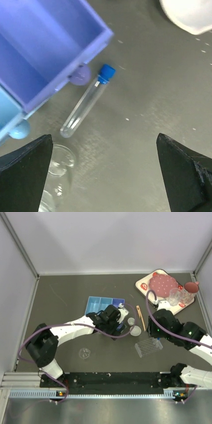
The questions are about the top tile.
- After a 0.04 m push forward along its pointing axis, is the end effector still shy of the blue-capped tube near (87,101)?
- yes
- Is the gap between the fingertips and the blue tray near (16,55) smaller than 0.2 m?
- yes
